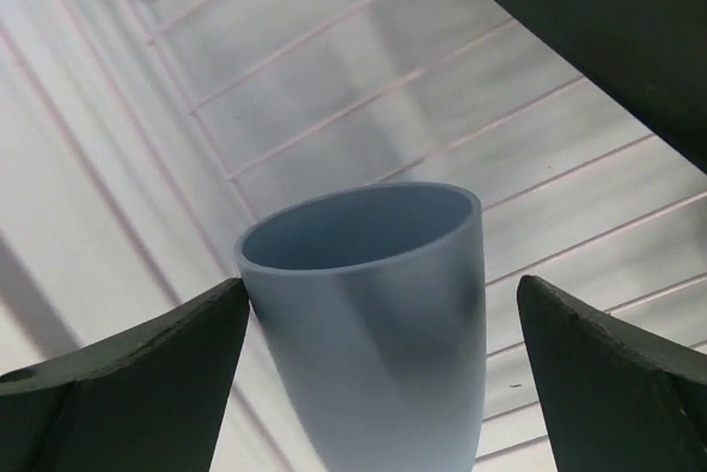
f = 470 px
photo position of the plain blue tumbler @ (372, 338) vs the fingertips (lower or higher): Lower.
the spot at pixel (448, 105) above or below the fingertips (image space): Above.
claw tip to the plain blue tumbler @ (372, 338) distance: 34 millimetres.
